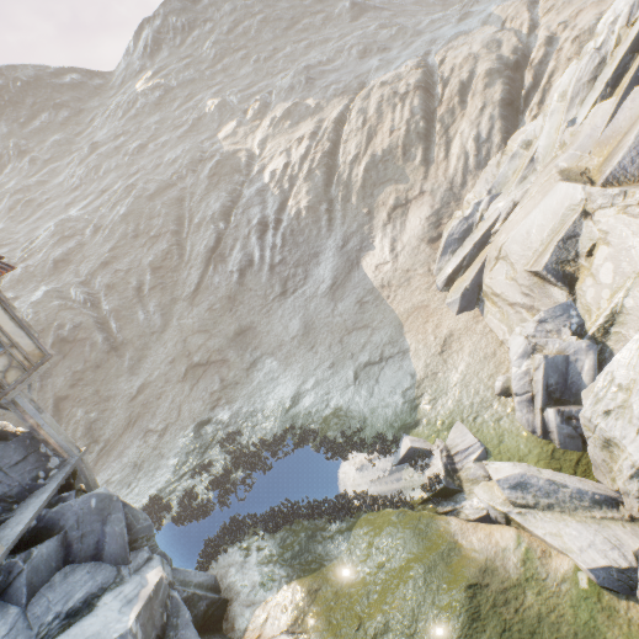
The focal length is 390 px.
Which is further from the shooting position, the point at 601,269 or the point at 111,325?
the point at 111,325

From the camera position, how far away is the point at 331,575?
12.9 metres

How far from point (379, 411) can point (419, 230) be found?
531 inches

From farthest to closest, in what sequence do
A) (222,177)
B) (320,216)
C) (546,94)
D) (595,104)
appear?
(222,177), (320,216), (546,94), (595,104)

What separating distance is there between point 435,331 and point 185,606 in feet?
49.8

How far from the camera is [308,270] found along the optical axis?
99.2 feet

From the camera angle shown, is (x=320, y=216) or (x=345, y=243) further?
(x=320, y=216)

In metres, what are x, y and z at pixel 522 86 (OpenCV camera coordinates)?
(15.69, -17.98, 28.61)

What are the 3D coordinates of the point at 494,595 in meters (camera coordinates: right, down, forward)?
(4.51, 7.03, 10.17)

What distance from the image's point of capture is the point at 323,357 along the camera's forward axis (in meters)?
23.9

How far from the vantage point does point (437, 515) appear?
13224mm

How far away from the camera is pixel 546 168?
18262 mm

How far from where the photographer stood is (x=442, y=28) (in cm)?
5035

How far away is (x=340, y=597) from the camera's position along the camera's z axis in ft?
39.6

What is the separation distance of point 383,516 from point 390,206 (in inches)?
869

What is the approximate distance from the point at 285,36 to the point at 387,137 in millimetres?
58314

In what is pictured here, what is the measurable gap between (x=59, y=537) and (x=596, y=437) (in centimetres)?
1610

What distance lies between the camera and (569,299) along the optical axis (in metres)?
14.8

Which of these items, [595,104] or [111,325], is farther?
[111,325]

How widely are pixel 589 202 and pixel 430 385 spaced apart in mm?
10149

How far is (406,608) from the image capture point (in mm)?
10671

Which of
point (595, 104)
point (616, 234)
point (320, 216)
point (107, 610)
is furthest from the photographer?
point (320, 216)

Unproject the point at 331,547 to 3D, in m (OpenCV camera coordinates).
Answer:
(0.48, 7.85, 14.04)
